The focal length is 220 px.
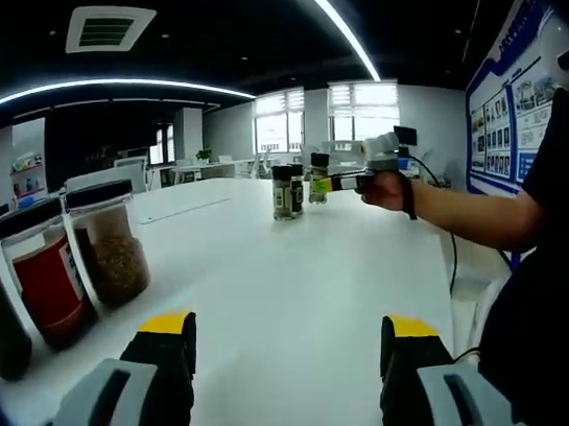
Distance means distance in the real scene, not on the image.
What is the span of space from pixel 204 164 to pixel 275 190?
413.5 centimetres

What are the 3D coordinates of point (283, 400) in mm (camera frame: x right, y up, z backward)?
(0, -110, -95)

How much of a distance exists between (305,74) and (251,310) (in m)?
4.892

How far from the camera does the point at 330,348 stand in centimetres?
13.6

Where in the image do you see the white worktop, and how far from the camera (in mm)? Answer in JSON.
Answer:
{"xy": [286, 274], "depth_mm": 243}

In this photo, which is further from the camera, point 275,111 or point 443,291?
point 275,111

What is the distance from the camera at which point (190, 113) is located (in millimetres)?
5647

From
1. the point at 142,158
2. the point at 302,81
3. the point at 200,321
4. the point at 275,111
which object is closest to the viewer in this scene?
the point at 200,321

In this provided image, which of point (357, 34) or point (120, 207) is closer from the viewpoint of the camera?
point (120, 207)

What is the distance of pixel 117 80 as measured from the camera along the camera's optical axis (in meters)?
2.389

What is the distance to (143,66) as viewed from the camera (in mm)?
2392

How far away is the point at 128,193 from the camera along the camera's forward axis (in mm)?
184

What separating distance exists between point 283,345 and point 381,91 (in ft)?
16.165

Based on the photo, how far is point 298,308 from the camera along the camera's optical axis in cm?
18.4

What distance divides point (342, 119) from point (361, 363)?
4880 millimetres

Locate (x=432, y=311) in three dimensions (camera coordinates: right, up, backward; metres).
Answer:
(0.137, -0.090, -0.155)

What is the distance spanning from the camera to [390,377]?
2.37 inches

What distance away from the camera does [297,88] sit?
4718 millimetres
